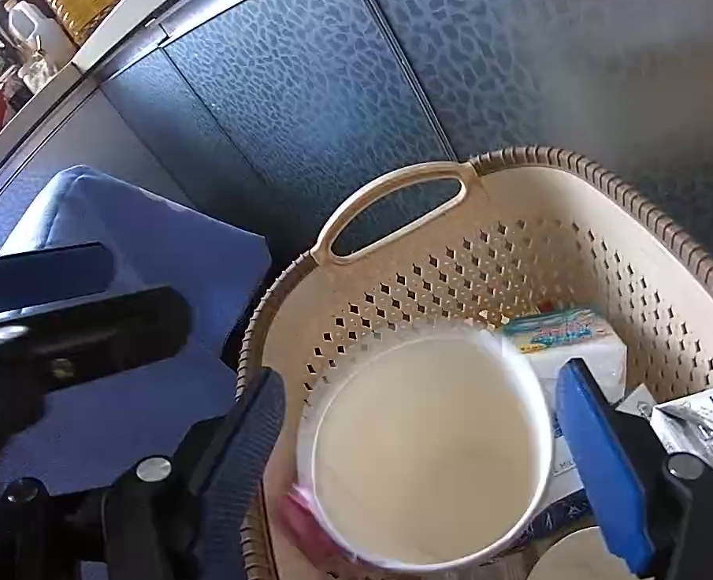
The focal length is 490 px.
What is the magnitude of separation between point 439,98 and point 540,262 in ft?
0.486

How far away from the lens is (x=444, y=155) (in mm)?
403

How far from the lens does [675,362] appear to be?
21.3 cm

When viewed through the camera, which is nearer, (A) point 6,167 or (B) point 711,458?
(B) point 711,458

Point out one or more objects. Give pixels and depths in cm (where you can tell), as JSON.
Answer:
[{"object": "white paper cup", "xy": [430, 455]}, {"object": "beige perforated basket", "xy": [674, 250], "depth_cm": 17.5}]

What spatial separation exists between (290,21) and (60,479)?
37.3 centimetres

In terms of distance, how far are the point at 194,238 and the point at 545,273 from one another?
1.176 feet

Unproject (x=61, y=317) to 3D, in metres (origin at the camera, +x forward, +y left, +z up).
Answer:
(0.092, 0.065, -0.007)

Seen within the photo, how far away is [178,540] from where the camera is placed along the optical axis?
68mm

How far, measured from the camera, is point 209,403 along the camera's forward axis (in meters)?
0.362

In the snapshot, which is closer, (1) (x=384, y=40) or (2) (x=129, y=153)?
(1) (x=384, y=40)

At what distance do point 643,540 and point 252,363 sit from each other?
9.07 inches

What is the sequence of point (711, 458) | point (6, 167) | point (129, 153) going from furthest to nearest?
point (129, 153) > point (6, 167) > point (711, 458)

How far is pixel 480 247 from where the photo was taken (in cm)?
30.4

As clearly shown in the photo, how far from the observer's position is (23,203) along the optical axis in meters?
0.760

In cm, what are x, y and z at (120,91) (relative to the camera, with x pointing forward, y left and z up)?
(75.7, 44.1, 34.6)

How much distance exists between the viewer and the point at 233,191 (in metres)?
0.794

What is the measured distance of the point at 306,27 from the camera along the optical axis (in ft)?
1.193
